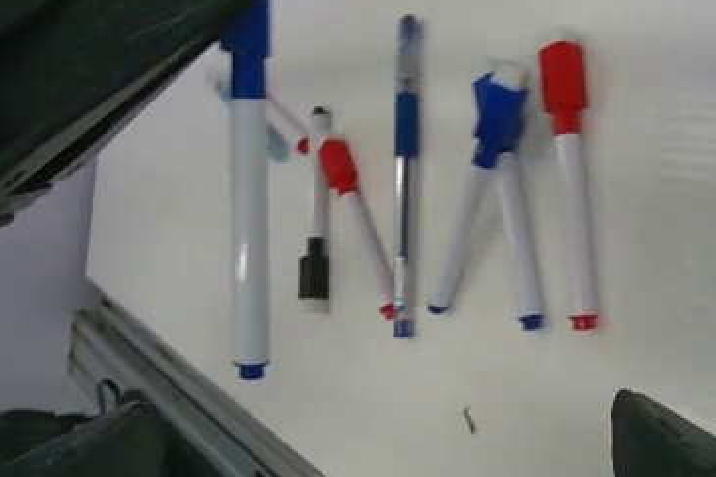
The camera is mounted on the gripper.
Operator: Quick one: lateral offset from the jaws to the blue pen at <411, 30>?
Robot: It comes to 6 millimetres right.
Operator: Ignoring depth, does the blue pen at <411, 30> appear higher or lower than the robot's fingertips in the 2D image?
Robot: The blue pen at <411, 30> is higher in the 2D image.
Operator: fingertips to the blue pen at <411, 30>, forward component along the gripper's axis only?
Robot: 249 millimetres ahead.
